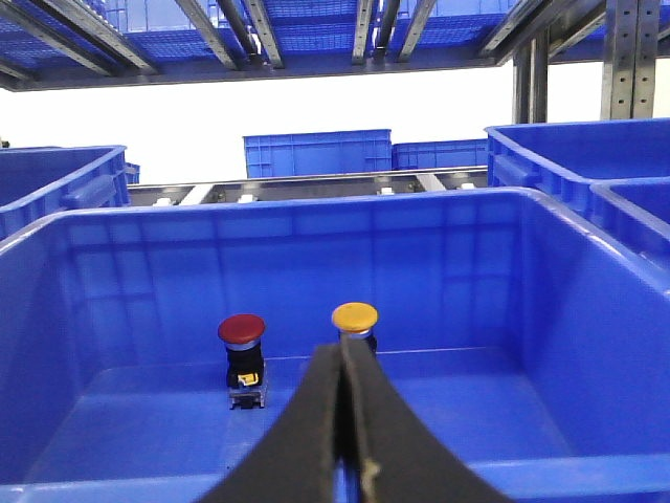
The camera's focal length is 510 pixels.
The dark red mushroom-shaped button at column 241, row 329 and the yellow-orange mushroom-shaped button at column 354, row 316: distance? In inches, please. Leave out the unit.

3.7

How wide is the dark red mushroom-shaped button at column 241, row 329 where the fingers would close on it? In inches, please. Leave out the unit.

1.5

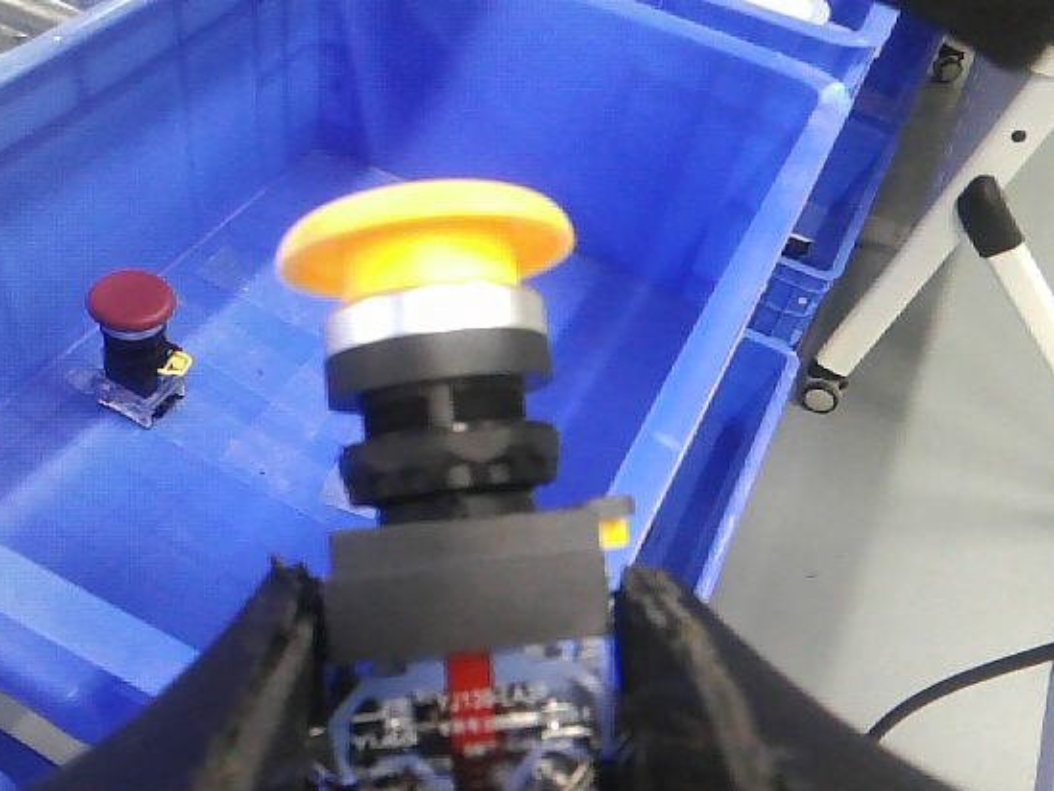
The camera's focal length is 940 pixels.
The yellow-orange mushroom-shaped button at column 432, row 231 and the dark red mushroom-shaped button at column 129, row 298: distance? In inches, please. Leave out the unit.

14.3

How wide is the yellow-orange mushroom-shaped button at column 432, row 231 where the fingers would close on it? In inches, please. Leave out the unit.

0.5

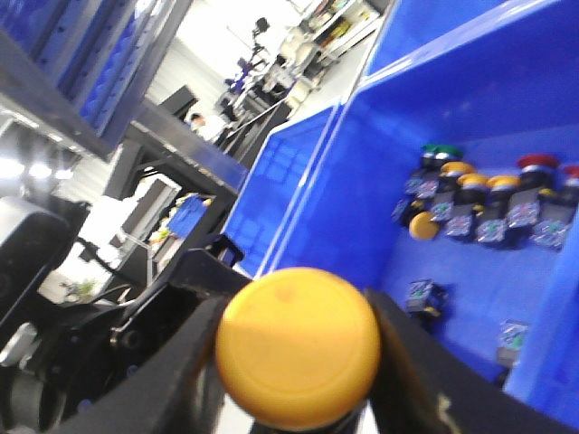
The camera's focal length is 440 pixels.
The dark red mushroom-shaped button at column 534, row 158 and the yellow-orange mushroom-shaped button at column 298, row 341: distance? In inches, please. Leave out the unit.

17.3

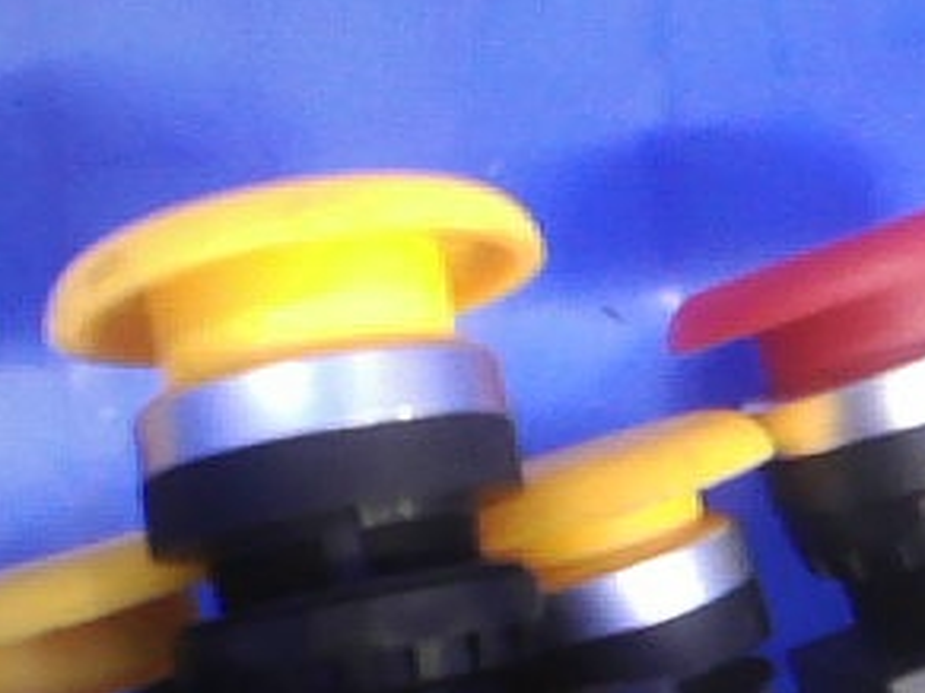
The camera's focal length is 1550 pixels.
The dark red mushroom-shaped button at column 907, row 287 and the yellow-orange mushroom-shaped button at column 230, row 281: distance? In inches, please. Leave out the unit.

2.5

